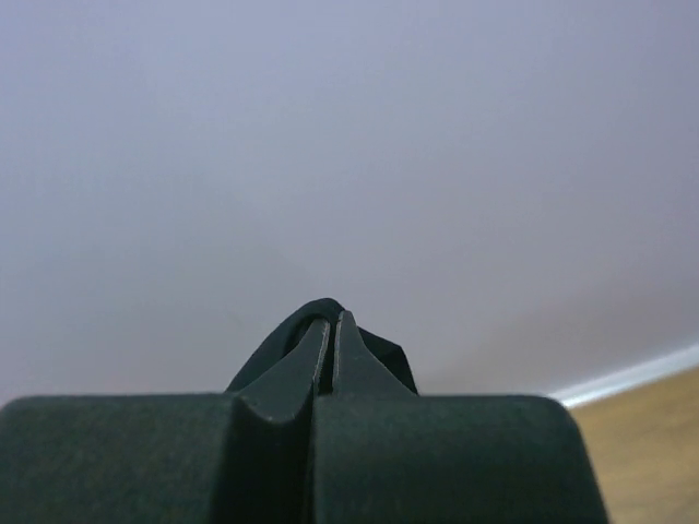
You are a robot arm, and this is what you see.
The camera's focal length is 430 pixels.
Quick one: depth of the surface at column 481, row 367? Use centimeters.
~53.4 centimeters
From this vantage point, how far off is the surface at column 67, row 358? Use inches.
~17.3 inches
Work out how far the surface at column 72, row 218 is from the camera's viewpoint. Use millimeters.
~333 millimeters
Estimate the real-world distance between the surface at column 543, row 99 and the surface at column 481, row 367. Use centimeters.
~33.4 centimeters
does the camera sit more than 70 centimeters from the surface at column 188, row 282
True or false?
false
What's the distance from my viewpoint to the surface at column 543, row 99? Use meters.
~0.313 meters
